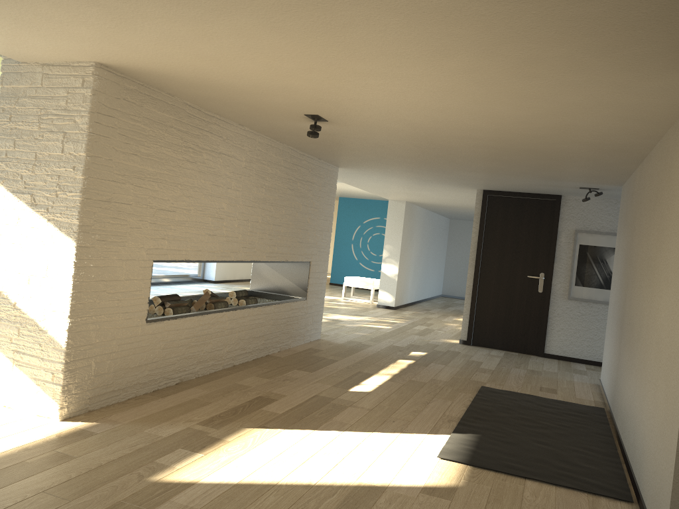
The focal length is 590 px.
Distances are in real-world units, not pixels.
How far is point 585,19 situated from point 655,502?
2.03 meters

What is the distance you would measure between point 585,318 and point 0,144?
6136 millimetres

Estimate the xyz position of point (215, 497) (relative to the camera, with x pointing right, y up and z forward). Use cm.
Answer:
(-53, -106, 249)

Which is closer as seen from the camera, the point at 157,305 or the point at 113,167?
the point at 113,167

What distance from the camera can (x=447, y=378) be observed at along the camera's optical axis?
17.4ft

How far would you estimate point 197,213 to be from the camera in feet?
13.7

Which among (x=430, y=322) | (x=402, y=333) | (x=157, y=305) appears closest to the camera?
(x=157, y=305)

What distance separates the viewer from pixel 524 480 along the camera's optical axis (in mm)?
3060

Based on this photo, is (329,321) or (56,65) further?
(329,321)

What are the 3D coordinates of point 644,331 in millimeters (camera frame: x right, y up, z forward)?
(1741, -480, 3353)

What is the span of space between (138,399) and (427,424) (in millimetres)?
1861

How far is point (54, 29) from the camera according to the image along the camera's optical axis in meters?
2.67

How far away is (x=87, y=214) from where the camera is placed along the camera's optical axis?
322 centimetres

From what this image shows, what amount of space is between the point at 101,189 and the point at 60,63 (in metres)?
0.72

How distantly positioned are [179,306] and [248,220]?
0.89 meters

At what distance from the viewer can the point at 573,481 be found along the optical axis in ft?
10.1

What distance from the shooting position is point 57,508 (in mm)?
2255

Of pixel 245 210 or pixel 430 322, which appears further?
pixel 430 322

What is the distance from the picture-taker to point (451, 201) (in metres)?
9.60

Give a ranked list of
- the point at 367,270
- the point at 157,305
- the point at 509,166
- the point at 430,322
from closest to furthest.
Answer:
the point at 157,305 < the point at 509,166 < the point at 430,322 < the point at 367,270

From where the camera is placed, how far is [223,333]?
4.69m

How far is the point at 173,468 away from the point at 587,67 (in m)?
2.54

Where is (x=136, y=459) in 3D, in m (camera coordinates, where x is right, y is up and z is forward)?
(-0.96, -1.01, 2.79)
